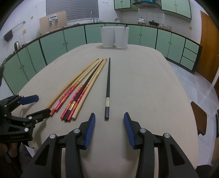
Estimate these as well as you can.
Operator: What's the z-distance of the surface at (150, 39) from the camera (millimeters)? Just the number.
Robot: 1630
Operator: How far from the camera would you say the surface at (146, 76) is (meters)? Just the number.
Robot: 0.205
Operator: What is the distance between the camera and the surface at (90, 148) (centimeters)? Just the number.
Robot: 9.2
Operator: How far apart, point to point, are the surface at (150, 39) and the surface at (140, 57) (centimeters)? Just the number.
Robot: 202.6
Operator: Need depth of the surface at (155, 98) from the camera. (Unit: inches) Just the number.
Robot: 5.9
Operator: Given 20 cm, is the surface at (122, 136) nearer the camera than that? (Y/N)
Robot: Y
